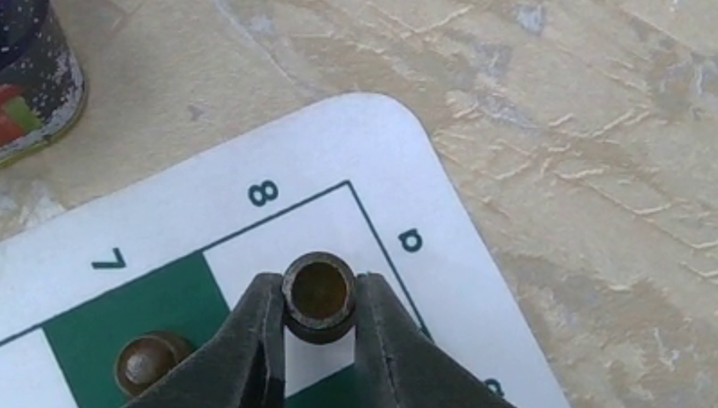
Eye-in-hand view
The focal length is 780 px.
Using depth, how far is point (135, 146) from point (164, 202)? Reply in plain English. Taking depth into account, point (135, 146) and point (164, 202) are 15 millimeters apart.
What is the distance between the camera and point (413, 405)? Reply in plain English. From the look of it, point (413, 405) is 83 millimeters from the camera.
What is the distance between the camera and point (33, 381)? Reply in plain English. Relative to the camera, point (33, 381) sits at a depth of 158 millimeters.
Let me know the depth of point (589, 85). Reply in plain English. The camera sees point (589, 85) at a depth of 198 millimeters.
Find the distance between point (523, 119) and the camera. Reply in plain English. The distance from the camera to point (523, 119) is 192 millimeters.
Say the depth of point (135, 146). Reply in plain English. Seen from the camera, point (135, 146) lies at a depth of 175 millimeters.
I'd like the distance from the camera to point (164, 202). Reply in plain English. From where the picture was taken, point (164, 202) is about 172 millimeters away.
what depth is point (96, 178) at
Reply in plain English. The depth of point (96, 178) is 171 millimeters.
